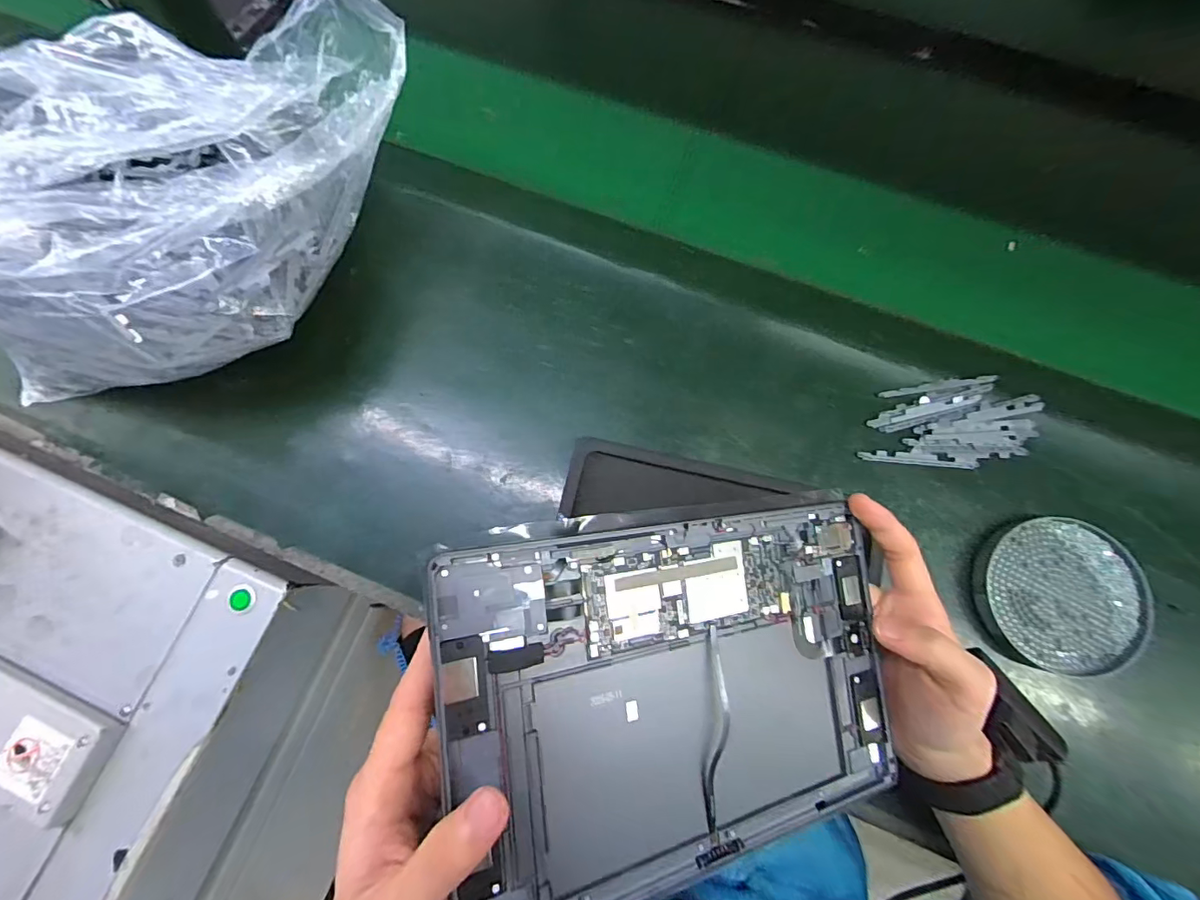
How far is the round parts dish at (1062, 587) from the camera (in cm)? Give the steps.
Edge pixels: (971, 596), (1152, 596)
True size ≈ 14.1 cm
Size in pixels = 1152 - 971 = 181 px
Focal length ≈ 510 px
Distance = focal length · true size / size in pixels = 510 · 14.1 / 181 = 39.7 cm
